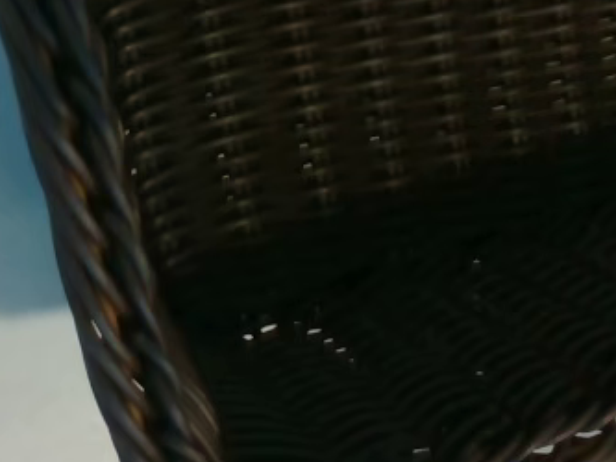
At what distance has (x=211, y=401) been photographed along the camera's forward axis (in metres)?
0.243

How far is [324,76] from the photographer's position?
0.923 feet

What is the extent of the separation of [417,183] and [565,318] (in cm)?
6.0

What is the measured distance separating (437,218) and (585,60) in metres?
0.070

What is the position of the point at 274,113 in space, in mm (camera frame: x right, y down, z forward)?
(-10, -34, 278)

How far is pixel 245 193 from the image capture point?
0.279 metres

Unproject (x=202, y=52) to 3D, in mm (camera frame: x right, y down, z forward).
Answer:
(-30, -50, 266)

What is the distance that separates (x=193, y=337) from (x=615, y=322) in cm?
11.5

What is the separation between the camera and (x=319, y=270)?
0.291 metres

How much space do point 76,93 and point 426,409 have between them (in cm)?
11.8

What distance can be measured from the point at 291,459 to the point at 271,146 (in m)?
0.095

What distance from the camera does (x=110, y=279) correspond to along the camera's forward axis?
0.193 meters

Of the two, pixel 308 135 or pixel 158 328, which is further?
pixel 308 135

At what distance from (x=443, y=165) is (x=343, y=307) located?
5.5 cm

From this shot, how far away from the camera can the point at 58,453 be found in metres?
0.290

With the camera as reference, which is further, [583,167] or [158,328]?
[583,167]

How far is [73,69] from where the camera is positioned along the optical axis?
18.3cm

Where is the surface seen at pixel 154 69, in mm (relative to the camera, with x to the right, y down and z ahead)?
(-42, -45, 261)

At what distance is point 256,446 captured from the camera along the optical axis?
0.749 ft

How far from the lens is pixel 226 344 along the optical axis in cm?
27.9

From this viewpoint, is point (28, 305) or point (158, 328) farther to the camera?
point (28, 305)
